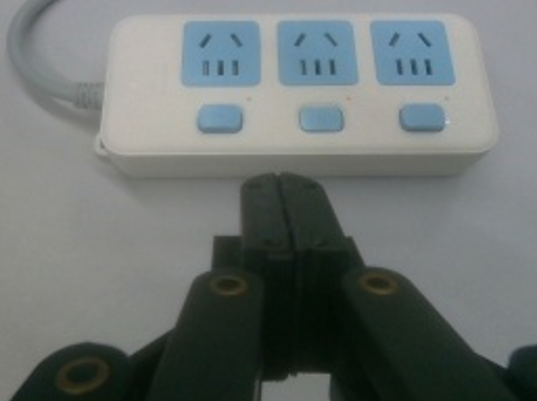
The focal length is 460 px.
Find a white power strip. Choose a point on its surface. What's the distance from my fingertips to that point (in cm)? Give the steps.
Where the fingertips would meet: pixel (273, 206), depth ≈ 11.2 cm
White power strip: pixel (249, 95), depth ≈ 19.2 cm
Forward = object depth - fingertip depth = 19.2 - 11.2 = 8.0 cm
Right of the fingertips ≈ -0.4 cm
Down from the fingertips ≈ -4.2 cm
Distance = √(forward² + right² + down²) = √(8.0² + (-0.4)² + (-4.2)²) = 9.0 cm
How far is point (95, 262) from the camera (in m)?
0.199
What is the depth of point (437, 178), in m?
0.212
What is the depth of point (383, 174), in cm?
20.5
